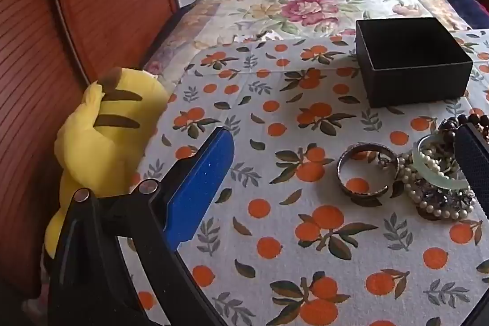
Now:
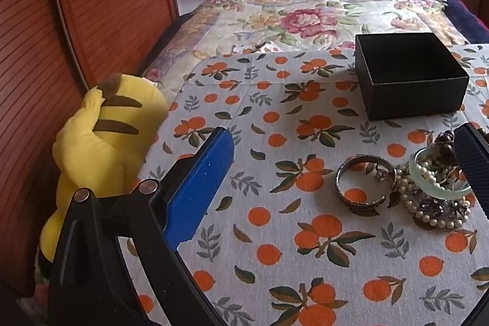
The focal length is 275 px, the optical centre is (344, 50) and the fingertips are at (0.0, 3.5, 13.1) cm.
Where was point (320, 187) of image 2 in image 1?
[321, 177]
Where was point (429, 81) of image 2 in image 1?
[432, 67]
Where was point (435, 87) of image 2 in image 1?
[438, 72]
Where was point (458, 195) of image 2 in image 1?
[463, 184]
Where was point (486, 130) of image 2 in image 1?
out of view
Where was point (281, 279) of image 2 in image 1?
[282, 273]
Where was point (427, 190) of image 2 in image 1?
[431, 180]
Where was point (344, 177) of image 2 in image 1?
[346, 166]
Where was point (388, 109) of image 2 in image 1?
[390, 96]
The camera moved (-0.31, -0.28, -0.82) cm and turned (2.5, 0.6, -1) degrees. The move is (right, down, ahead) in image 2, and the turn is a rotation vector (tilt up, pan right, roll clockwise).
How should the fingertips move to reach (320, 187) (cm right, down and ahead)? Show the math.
Match in image 1: (321, 177)
Lens distortion: too large to triangulate
Depth ≈ 24.5 cm
Right of the camera ≈ -2.4 cm
Down from the camera ≈ 13.3 cm
From the fingertips = (right, down, depth) - fingertips = (-2.4, 13.3, 24.5) - (0.0, 3.5, 13.1) = (-2.4, 9.8, 11.4) cm
Between the fingers? no
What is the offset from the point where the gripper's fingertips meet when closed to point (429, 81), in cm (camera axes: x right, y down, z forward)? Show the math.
Match in image 1: (432, 67)
Lens distortion: small
With the camera's turn undone = (432, 67) rotated by (-2.5, -0.6, 1) degrees = (429, 81)
Disparity in x = 429 - 429 = 0 px, too small to triangulate
Depth ≈ 30.6 cm
Right of the camera ≈ 9.8 cm
Down from the camera ≈ 3.6 cm
From the fingertips = (right, down, depth) - fingertips = (9.8, 3.6, 30.6) - (0.0, 3.5, 13.1) = (9.8, 0.1, 17.5) cm
Between the fingers? no
